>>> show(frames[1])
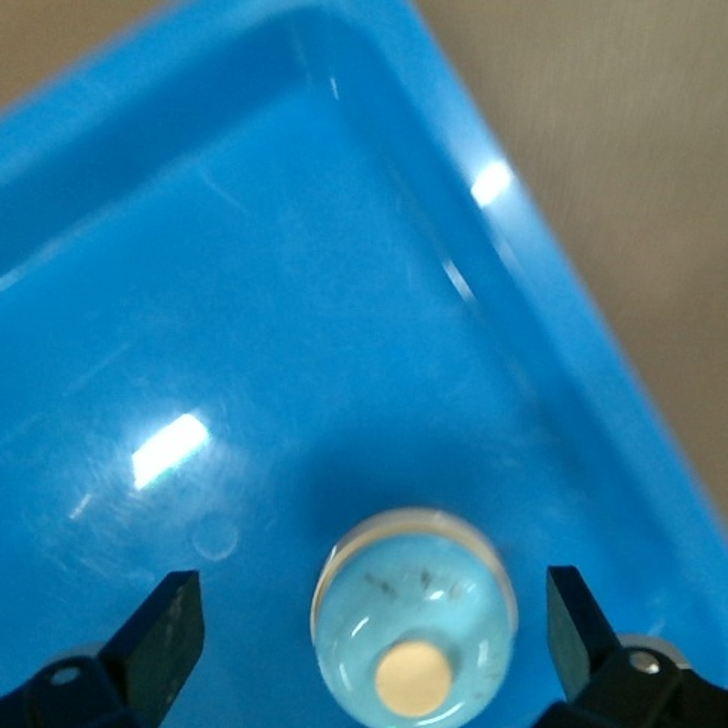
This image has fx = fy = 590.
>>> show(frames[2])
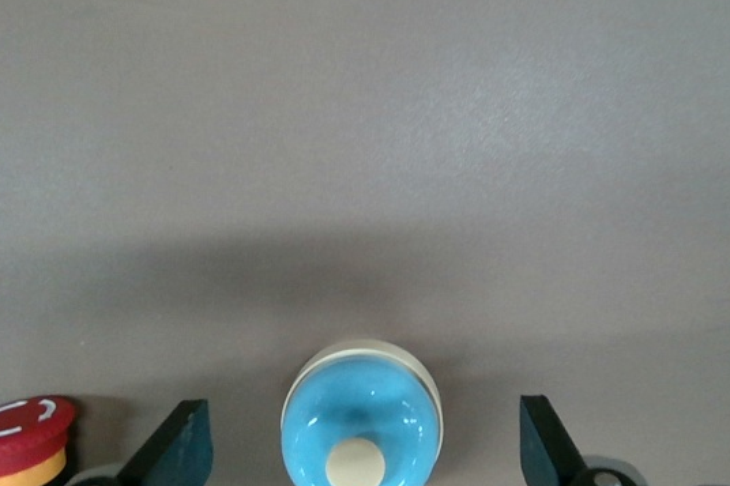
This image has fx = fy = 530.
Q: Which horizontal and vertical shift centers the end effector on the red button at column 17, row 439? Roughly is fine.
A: 12 centimetres left and 2 centimetres down
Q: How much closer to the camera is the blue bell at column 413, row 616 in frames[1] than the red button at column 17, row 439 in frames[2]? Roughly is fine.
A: 3 centimetres
